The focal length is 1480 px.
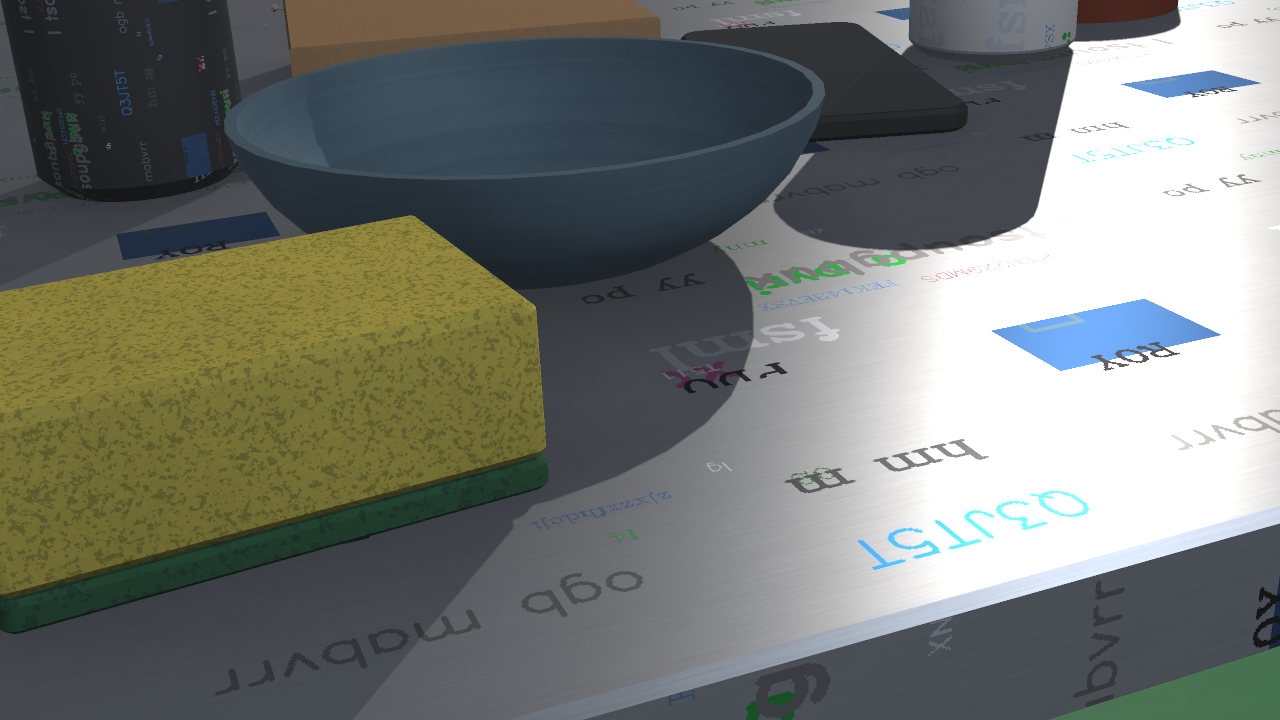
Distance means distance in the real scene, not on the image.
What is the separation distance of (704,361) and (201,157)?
207 millimetres

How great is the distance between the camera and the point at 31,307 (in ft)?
0.863

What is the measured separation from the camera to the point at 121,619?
0.236 metres

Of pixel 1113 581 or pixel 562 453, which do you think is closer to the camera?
pixel 1113 581

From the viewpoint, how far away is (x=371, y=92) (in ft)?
1.414

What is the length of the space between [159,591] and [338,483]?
0.109 ft

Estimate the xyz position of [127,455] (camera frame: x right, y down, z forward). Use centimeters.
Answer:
(-8.0, 1.5, 23.1)

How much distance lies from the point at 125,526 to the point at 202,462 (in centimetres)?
1.5

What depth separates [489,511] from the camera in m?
0.263

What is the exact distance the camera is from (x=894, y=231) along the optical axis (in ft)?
1.298

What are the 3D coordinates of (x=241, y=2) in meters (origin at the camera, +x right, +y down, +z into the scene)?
(-0.212, -0.190, 0.786)

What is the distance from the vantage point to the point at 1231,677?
1.609m

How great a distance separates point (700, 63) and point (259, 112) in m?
0.127

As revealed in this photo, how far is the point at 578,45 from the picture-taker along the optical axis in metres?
0.447

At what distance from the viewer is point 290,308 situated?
0.257 metres

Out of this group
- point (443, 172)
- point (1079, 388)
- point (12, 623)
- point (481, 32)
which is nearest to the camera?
point (12, 623)

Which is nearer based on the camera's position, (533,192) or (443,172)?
(533,192)
